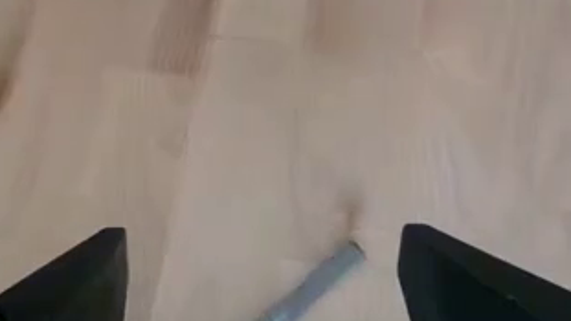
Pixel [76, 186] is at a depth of 9.9 inches.
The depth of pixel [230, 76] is 10.5 inches.
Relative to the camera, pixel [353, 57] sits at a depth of 10.5 inches.
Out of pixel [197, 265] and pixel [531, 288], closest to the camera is pixel [531, 288].
